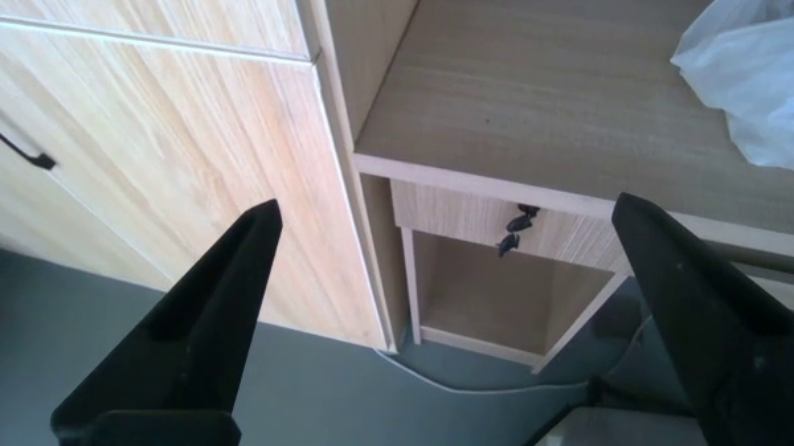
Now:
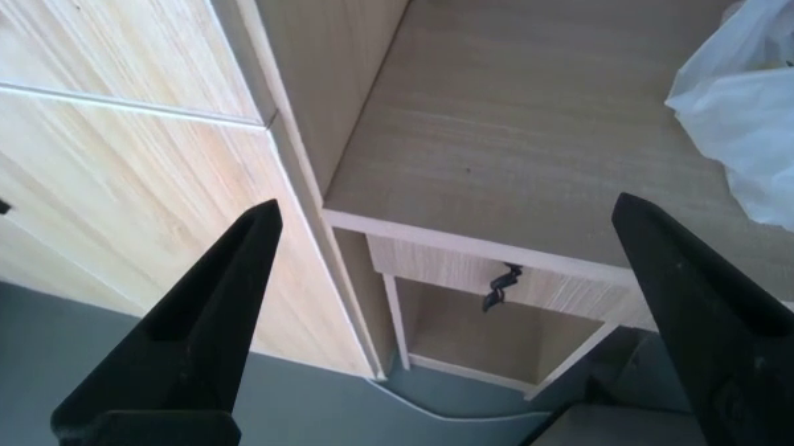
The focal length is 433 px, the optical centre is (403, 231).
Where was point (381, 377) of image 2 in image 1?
[393, 351]
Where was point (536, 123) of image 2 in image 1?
[550, 81]
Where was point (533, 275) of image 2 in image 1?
[547, 219]
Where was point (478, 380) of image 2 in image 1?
[487, 354]
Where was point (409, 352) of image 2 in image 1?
[421, 324]
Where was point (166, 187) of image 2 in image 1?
[209, 133]
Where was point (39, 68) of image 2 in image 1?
[110, 9]
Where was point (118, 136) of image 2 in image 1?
[172, 79]
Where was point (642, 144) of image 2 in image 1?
[649, 100]
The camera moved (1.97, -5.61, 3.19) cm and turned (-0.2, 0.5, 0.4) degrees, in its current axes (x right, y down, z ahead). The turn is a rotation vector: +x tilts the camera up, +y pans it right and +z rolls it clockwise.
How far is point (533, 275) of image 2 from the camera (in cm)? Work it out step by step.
Same point in image 1: (547, 219)
Lens distortion: small
Without the rotation = (547, 219) rotated by (0.2, -0.5, -0.4) degrees = (543, 217)
Disparity in y = 217 - 275 = -58 px
Pixels from centre = 217 - 231 = -14 px
Depth = (focal length × move down - pixels from centre × move ahead) / disparity = (433 × (-5.61) - (-14) × 3.19) / (-58) = (-2429.13 - (-44.66)) / (-58) = -2384.47 / (-58) = 41.1 cm
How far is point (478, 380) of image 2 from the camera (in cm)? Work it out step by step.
Same point in image 1: (487, 354)
Lens distortion: small
Without the rotation = (487, 354) rotated by (0.2, -0.5, -0.4) degrees = (484, 352)
Disparity in y = 352 - 380 = -28 px
Pixels from centre = 352 - 231 = 121 px
Depth = (focal length × move down - pixels from centre × move ahead) / disparity = (433 × (-5.61) - 121 × 3.19) / (-28) = (-2429.13 - 385.99) / (-28) = -2815.12 / (-28) = 100.5 cm
